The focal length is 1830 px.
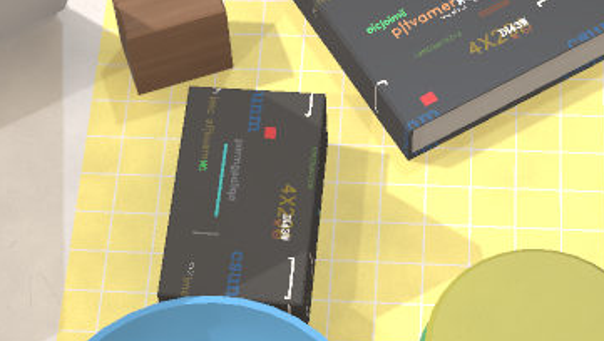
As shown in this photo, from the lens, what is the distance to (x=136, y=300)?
0.734 m

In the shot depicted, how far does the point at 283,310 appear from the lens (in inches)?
27.28

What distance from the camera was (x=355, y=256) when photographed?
74.0 centimetres

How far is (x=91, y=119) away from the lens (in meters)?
0.779

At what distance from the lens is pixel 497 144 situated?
2.510 ft

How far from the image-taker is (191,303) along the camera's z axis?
26.98 inches

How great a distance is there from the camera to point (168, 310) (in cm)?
68.6
